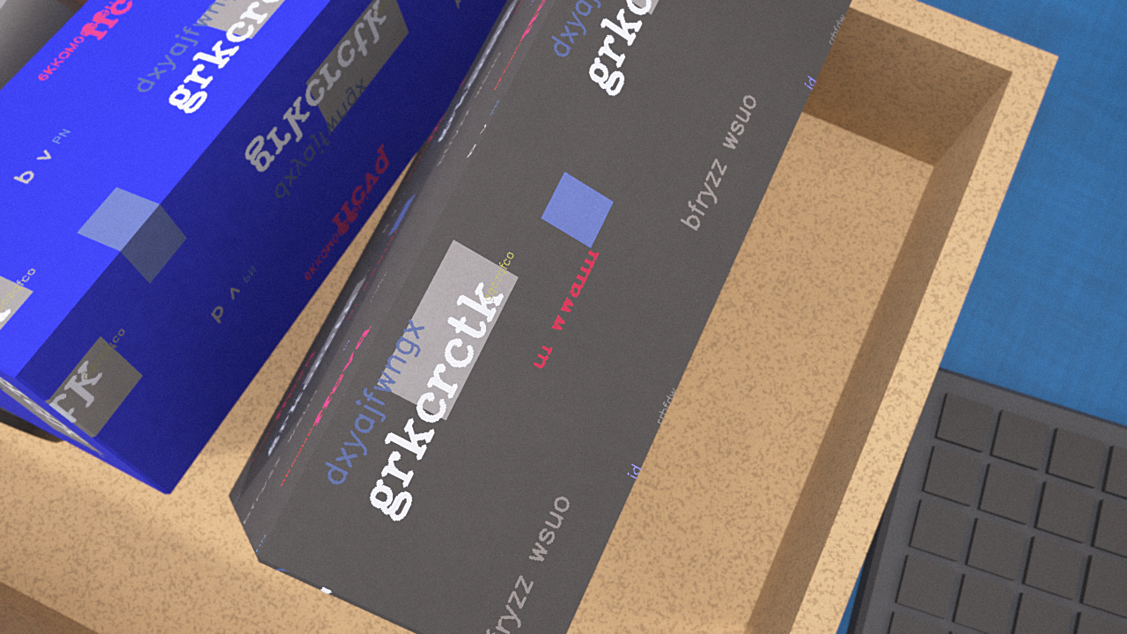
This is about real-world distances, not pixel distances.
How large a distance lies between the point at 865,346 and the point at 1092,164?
12.2 centimetres

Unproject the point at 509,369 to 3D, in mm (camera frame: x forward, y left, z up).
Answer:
(214, 11, -11)

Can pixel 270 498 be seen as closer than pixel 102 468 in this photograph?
Yes

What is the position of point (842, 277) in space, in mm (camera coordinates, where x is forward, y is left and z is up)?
(375, -102, 14)

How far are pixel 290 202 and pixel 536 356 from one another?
0.347 ft

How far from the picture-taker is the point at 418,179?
30.1 centimetres

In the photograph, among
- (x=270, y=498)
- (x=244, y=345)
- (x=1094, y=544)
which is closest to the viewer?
(x=270, y=498)

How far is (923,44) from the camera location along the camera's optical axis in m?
0.32

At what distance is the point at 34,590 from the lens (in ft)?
1.14

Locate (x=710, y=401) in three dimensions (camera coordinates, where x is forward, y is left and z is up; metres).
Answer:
(0.363, -0.052, -0.030)

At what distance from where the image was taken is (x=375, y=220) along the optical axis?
0.38 meters

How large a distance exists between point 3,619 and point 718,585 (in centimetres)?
22.3

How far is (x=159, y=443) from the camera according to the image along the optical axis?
270 millimetres

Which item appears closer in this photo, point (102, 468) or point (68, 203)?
point (68, 203)

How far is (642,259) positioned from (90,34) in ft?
0.56

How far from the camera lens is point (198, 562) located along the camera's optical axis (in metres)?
0.35

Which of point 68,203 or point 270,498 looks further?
point 68,203

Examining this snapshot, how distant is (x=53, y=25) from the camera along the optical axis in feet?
1.12

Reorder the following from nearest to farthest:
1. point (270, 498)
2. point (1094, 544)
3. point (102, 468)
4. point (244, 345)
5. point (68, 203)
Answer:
point (270, 498)
point (68, 203)
point (244, 345)
point (1094, 544)
point (102, 468)

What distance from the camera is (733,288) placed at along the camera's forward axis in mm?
374

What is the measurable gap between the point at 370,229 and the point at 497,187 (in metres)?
0.17

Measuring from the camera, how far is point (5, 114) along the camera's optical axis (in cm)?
26.9

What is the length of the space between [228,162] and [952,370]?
258 millimetres
